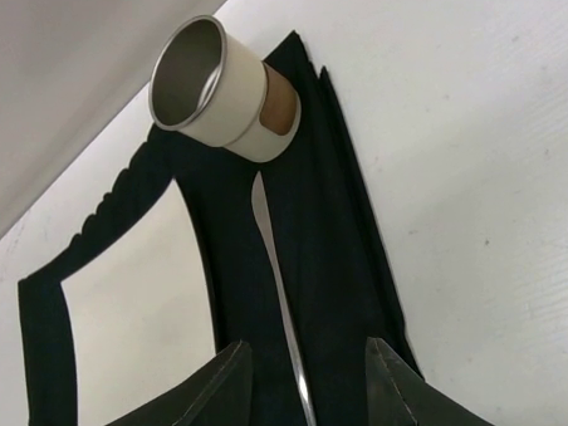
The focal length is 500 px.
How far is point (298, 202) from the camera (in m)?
0.349
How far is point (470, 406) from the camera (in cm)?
26.0
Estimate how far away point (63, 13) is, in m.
0.457
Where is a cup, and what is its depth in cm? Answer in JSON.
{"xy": [224, 88], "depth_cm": 30.0}
